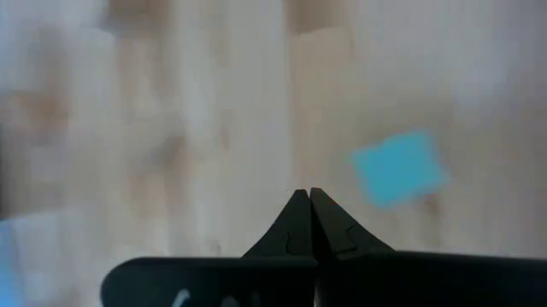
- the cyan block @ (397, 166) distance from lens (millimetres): 157
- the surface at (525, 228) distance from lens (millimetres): 133
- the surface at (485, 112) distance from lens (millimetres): 134
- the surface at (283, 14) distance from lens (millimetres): 180
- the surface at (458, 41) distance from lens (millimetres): 136
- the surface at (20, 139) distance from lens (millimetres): 409
